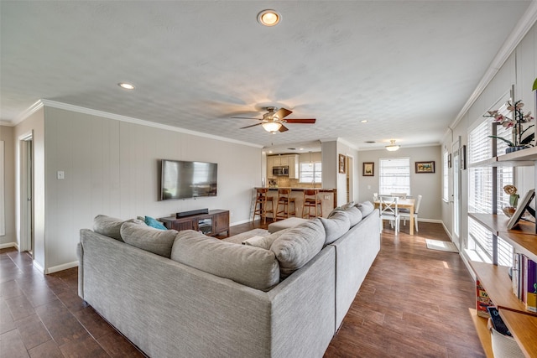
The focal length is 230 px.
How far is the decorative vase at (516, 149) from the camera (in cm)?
120.7
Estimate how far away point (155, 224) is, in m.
2.641
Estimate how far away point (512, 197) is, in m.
1.356
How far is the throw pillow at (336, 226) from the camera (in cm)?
205.3
